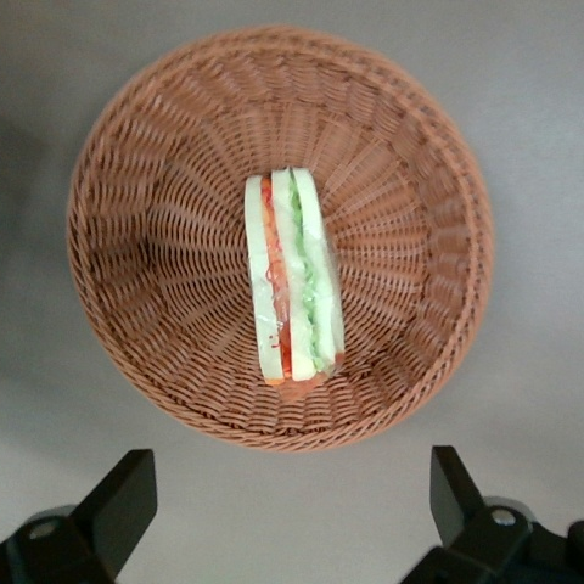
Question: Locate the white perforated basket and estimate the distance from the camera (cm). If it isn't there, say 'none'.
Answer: none

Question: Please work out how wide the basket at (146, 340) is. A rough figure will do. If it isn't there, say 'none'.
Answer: 29 centimeters

